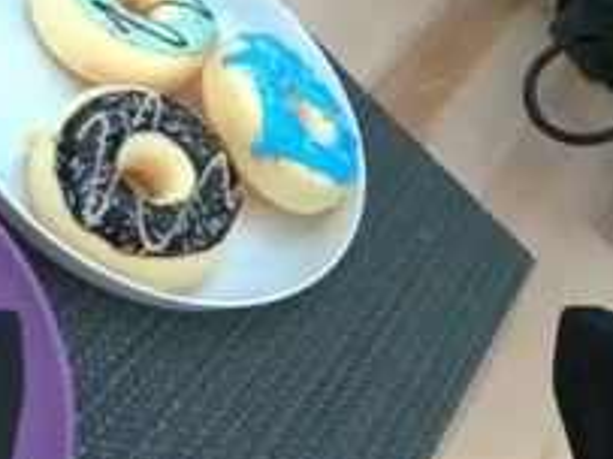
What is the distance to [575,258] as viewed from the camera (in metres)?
0.55

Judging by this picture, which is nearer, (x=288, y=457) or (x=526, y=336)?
(x=288, y=457)

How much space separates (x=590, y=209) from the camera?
58.3 cm

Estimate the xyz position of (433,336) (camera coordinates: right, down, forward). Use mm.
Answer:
(56, 48, 451)

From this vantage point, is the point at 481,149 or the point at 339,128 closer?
the point at 339,128

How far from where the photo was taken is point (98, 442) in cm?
32.7

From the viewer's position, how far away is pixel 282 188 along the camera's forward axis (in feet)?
1.29

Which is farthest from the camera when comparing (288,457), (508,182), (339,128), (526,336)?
(508,182)

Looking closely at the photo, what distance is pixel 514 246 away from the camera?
20.56 inches

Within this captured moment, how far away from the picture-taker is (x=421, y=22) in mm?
584

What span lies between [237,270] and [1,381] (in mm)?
295

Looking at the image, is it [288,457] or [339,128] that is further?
[339,128]

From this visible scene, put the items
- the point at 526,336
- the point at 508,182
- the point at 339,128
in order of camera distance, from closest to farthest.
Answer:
the point at 339,128 < the point at 526,336 < the point at 508,182

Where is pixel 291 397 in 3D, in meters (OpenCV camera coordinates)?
(-0.007, 0.065, 0.385)

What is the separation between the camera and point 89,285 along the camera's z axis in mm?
356

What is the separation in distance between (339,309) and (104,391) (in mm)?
123

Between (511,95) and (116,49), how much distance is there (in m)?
0.30

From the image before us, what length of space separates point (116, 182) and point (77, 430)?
87 mm

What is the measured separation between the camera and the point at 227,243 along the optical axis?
39.6 cm

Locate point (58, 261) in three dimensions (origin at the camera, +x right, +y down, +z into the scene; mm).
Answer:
(-88, 11, 341)

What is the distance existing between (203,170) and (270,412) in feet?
0.31

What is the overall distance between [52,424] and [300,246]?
5.86 inches

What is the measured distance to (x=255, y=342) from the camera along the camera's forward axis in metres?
0.39
